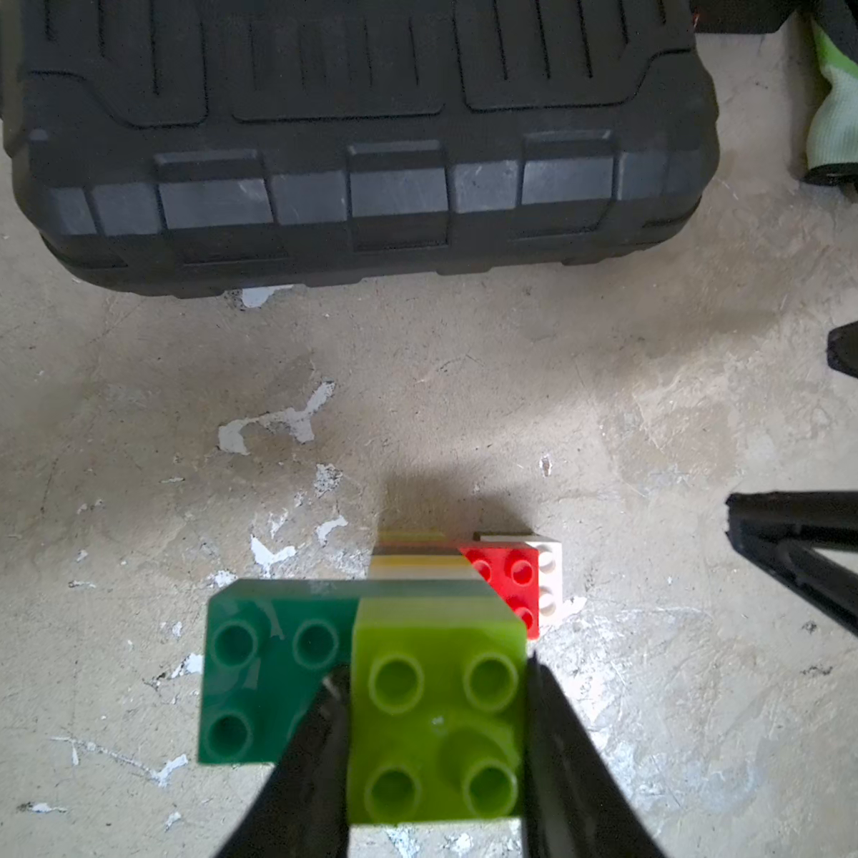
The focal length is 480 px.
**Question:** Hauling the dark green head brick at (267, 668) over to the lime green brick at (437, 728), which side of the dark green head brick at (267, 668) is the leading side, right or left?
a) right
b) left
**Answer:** a)

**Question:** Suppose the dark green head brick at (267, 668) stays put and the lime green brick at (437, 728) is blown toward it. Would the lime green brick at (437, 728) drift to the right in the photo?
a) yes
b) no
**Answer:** b)

